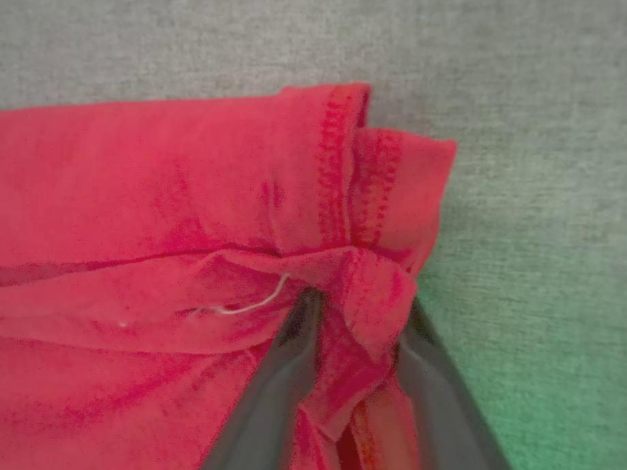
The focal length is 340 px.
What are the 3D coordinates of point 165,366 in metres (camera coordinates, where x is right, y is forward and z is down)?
(-0.043, 0.102, 0.039)

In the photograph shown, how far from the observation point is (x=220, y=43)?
3.82 inches

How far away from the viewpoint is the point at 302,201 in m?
0.08

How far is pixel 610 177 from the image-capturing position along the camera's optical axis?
0.233 ft

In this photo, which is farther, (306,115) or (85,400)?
(85,400)

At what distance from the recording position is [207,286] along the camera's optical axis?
0.09 metres

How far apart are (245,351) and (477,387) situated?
0.207 ft

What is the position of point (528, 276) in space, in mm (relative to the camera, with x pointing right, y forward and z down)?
(53, 77, 10)

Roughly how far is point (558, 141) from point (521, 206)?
0.02m

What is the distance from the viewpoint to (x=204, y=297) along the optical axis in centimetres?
9.2

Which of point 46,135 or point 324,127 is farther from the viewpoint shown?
point 46,135

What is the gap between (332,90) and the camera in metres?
0.07

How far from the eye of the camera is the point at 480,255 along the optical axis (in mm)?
80

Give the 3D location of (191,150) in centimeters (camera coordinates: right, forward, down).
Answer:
(-3.0, 8.7, -2.1)

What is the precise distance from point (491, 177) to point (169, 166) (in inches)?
3.17

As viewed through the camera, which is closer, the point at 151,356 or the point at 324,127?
the point at 324,127

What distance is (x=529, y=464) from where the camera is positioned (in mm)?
81

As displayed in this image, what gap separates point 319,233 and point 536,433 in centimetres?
7.6

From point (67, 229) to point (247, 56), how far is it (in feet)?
0.23

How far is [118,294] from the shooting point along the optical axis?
0.316ft

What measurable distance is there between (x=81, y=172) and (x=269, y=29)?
2.56 inches
